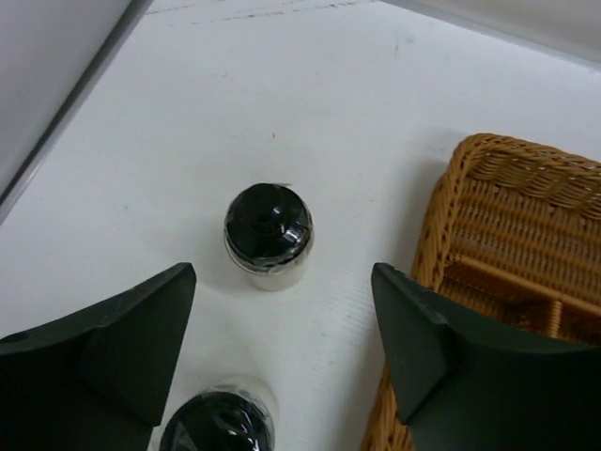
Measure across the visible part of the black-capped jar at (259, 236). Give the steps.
True span ≈ 5.8 cm
Edges: (224, 236), (313, 236)
Apparent span = 313 - 224 = 89 px
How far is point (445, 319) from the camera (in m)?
0.09
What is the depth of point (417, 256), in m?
0.33
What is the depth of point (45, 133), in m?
0.39
